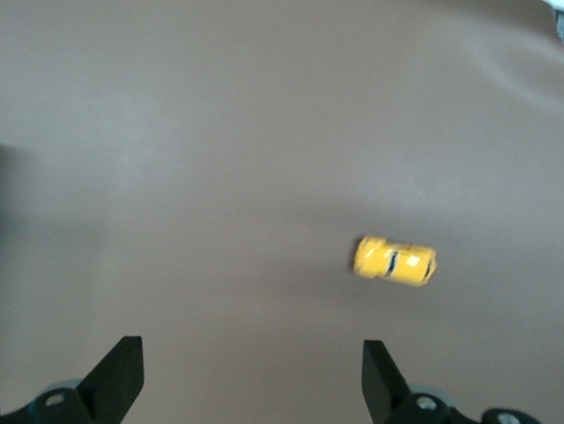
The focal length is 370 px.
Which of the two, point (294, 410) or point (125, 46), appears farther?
point (294, 410)

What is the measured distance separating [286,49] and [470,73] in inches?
9.57

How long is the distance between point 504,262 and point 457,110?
22.1cm

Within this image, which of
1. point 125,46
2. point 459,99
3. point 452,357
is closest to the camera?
point 125,46

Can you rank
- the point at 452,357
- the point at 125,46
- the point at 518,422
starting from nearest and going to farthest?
the point at 518,422
the point at 125,46
the point at 452,357

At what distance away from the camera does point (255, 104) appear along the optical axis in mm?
462

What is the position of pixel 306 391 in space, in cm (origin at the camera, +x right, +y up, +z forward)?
(3.3, -24.6, 50.6)

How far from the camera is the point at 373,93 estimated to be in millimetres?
478

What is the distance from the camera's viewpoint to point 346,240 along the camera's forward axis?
49.3 centimetres

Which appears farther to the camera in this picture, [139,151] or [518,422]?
[139,151]

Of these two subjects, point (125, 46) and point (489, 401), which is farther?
point (489, 401)

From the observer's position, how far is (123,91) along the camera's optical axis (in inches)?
17.46

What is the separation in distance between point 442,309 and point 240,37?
446 millimetres

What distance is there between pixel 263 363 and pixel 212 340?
76 mm

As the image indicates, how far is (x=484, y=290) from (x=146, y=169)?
48.3cm

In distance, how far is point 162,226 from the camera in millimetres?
463

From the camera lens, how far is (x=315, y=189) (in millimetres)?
481

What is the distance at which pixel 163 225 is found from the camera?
46.3cm

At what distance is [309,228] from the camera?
1.592 feet

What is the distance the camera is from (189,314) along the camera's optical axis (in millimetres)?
477

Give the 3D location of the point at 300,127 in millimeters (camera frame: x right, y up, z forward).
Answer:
(23, 106, 471)

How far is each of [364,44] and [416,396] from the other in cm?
45.2

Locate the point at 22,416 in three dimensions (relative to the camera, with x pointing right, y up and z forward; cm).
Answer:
(-7.3, -5.7, 10.2)
